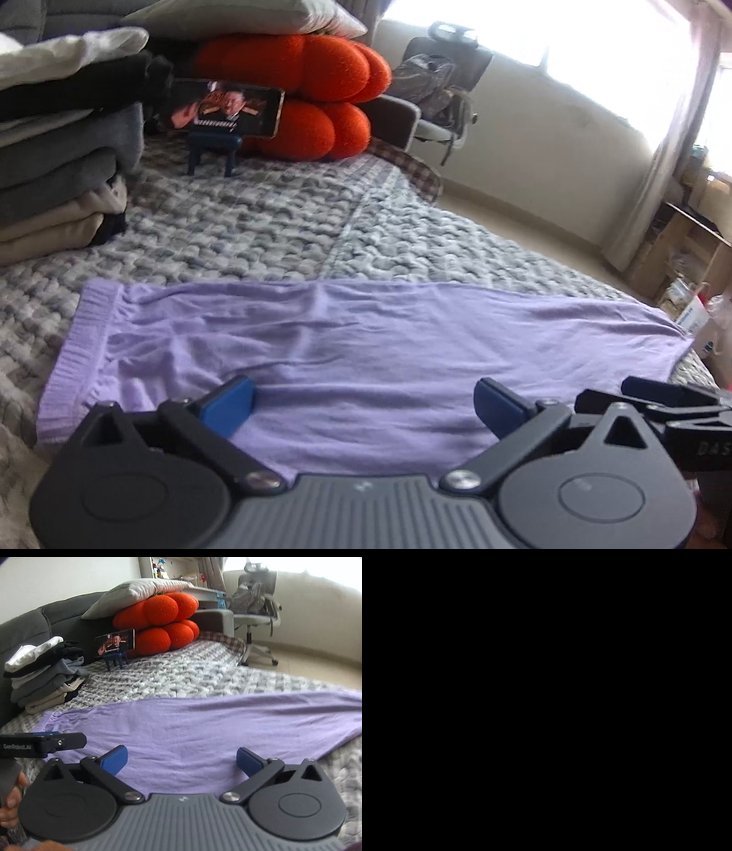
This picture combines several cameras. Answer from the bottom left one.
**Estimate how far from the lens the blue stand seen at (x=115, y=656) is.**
516 millimetres.

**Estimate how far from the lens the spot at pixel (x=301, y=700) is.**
208 millimetres.

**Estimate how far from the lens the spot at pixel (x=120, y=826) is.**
42 millimetres.

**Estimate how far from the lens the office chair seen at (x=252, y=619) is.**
1157 millimetres.

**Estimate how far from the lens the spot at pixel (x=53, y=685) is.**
363 millimetres.

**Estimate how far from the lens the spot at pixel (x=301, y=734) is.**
161 millimetres.

